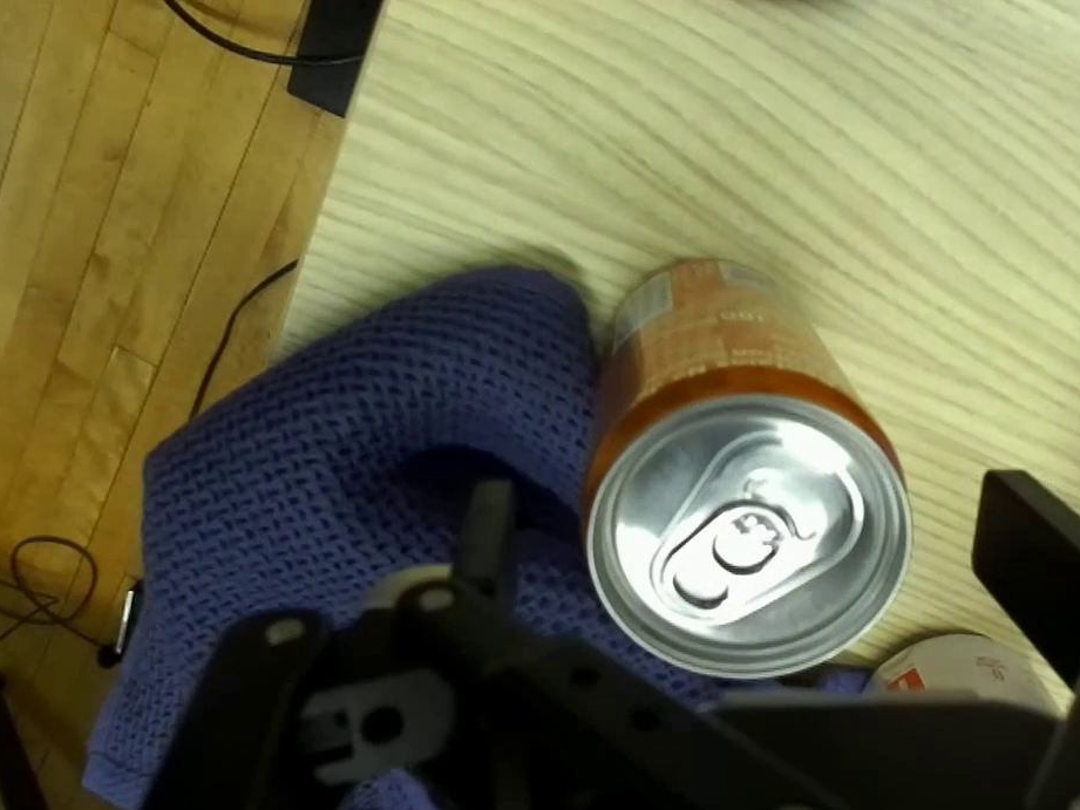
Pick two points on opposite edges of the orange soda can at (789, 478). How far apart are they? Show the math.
Actual span ≈ 5.2 cm
Opposite edges: (592, 449), (906, 496)
Apparent span = √((906 - 592)² + (496 - 449)²) = 317 px
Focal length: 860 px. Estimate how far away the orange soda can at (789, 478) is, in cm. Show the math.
Depth = focal length · actual span / apparent span = 860 · 5.2 / 317 = 14.1 cm
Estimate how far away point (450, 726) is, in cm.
11.9
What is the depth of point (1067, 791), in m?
0.074
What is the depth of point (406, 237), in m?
0.231
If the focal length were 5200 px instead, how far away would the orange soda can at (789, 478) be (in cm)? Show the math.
Depth = focal length · actual span / apparent span = 5200 · 5.2 / 317 = 85.3 cm
